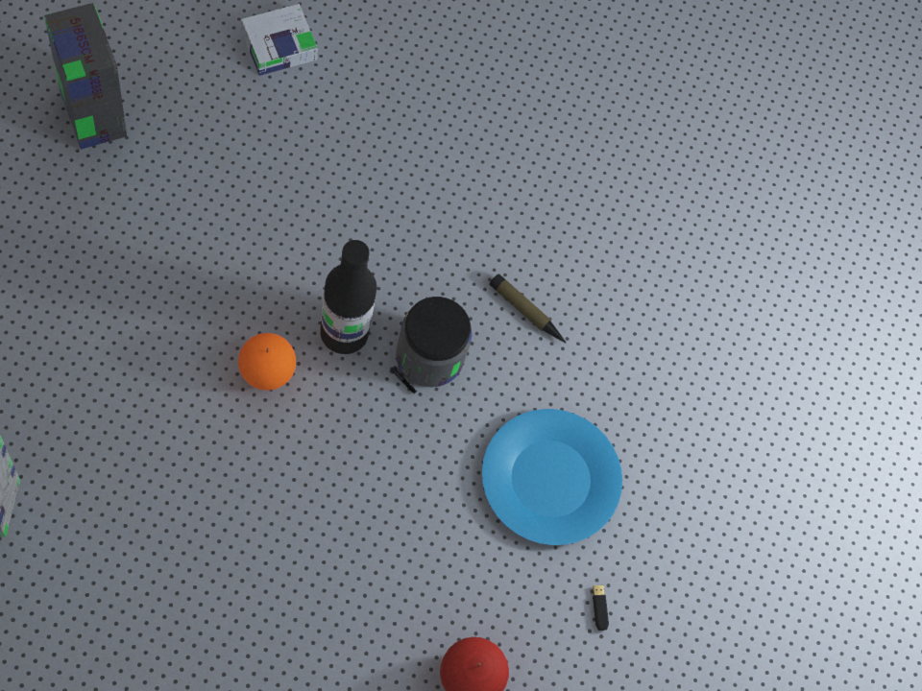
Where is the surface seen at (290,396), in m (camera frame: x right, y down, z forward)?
(-0.206, 0.062, 1.955)

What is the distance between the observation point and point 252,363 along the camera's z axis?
6.247ft

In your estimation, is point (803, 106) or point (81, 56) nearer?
point (81, 56)

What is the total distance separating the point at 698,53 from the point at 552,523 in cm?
70.8

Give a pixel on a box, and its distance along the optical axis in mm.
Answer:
(279, 39), 2106 mm

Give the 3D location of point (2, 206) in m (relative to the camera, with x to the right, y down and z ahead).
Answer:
(-0.567, -0.172, 2.002)

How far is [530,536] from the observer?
1.910m

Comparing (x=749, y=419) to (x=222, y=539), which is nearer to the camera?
(x=222, y=539)

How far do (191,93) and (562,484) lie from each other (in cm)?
69.6

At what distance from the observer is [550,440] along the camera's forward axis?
6.462 ft

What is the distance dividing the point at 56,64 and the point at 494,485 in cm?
74.1

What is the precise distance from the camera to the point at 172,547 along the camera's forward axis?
1.869 meters

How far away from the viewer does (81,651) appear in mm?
1813

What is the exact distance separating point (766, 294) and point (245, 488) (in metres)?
0.712

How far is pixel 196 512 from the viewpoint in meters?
1.888

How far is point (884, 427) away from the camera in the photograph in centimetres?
203.5

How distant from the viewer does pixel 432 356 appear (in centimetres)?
189.3

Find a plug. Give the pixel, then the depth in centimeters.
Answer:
(600, 607), 189.3 centimeters

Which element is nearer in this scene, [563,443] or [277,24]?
[563,443]
